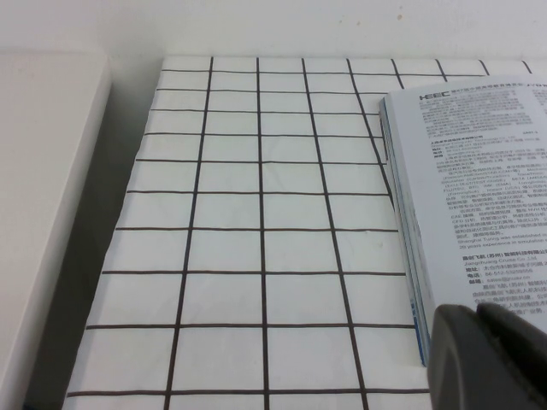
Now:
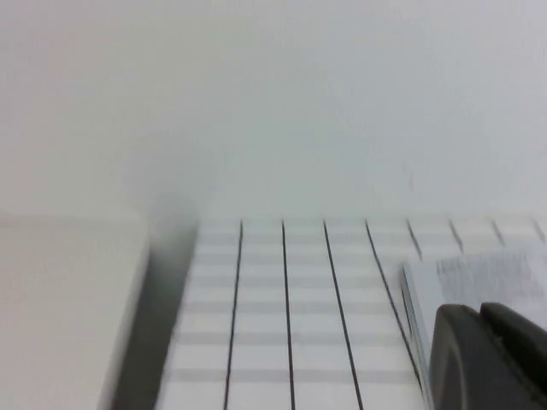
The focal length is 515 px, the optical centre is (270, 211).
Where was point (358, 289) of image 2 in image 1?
[336, 124]
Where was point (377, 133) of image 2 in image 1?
out of view
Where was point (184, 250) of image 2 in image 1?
[148, 88]
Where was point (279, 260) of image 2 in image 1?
[252, 97]
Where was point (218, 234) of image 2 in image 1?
[185, 70]
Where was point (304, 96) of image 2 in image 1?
out of view
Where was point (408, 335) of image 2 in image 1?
[387, 167]
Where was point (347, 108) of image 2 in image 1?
out of view
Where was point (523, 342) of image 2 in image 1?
on the gripper
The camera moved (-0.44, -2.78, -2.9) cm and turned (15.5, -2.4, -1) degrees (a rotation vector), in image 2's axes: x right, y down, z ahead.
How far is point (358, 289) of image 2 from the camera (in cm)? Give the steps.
In image 1: (336, 124)
Lens distortion: small
Without the rotation = (336, 124) rotated by (-15.5, 2.4, 1) degrees = (358, 266)
Disparity in y = 266 - 289 = -23 px
Pixels from centre = 266 - 211 = 55 px
Depth = (focal length * move down - pixels from centre * move ahead) / disparity = (515 * (-2.78) - 55 * (-2.9)) / (-23) = (-1431.7 - (-159.5)) / (-23) = -1272.2 / (-23) = 55.3 cm
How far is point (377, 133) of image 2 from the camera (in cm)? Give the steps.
In image 1: out of view, so can't triangulate
Depth by eye ~ 56.5 cm
